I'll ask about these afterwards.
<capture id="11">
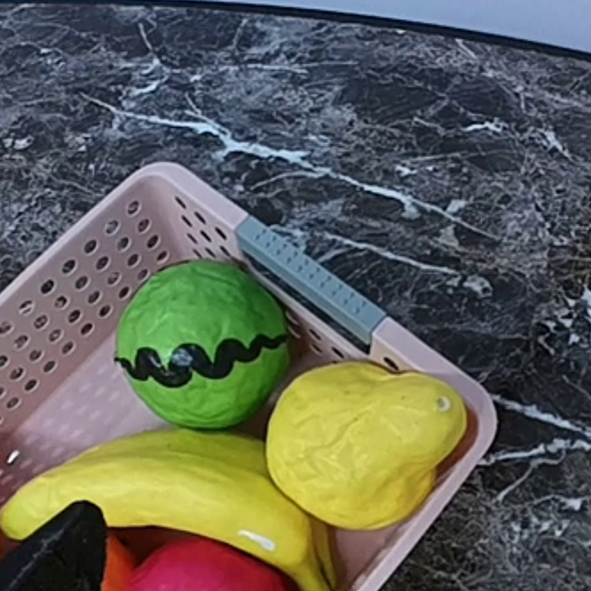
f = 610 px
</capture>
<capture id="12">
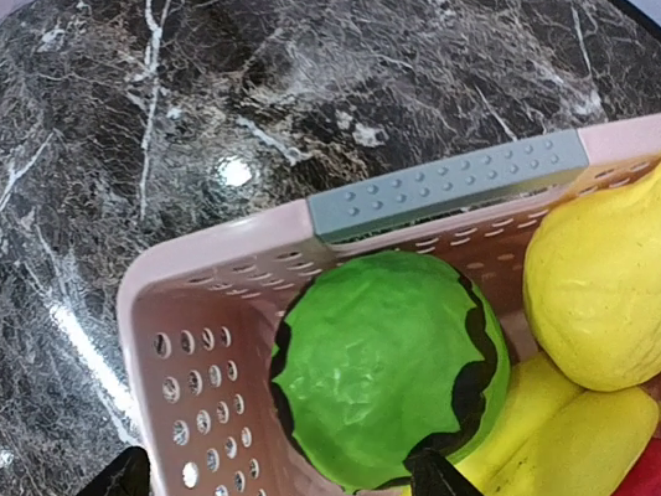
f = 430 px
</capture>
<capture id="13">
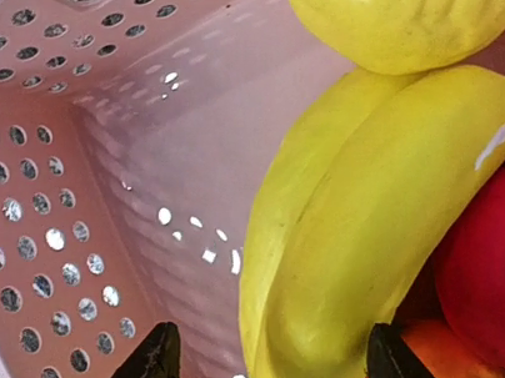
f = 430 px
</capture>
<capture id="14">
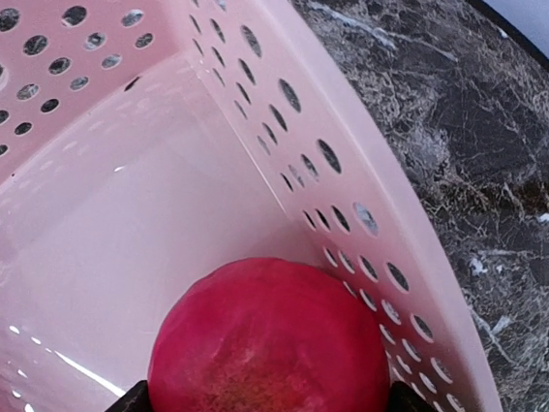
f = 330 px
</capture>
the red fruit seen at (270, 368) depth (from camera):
3.0 inches
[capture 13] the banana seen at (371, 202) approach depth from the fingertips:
0.5 inches
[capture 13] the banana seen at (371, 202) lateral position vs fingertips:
right 0.8 inches
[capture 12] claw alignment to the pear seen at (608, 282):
right 3.7 inches and up 1.5 inches
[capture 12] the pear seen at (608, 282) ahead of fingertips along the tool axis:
0.9 inches
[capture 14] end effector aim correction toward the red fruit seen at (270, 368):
left 0.0 inches and up 0.9 inches
